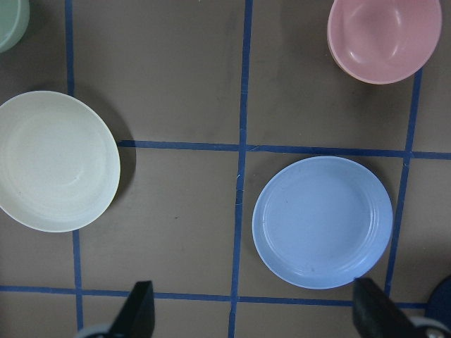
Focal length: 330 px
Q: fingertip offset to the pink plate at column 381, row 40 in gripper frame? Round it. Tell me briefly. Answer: About 7 in right, 8 in up and 12 in forward.
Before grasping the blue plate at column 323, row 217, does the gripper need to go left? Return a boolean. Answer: false
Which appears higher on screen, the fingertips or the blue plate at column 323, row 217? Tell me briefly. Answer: The blue plate at column 323, row 217 is higher in the photo.
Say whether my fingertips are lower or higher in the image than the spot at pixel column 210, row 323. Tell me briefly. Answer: The fingertips are higher in the image.
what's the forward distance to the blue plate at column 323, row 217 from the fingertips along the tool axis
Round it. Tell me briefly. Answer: Estimated 13 in.
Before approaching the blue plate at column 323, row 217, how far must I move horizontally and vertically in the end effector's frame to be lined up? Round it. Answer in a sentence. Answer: The alignment correction needed for the blue plate at column 323, row 217 in the gripper's frame is 5 in right and 2 in down.
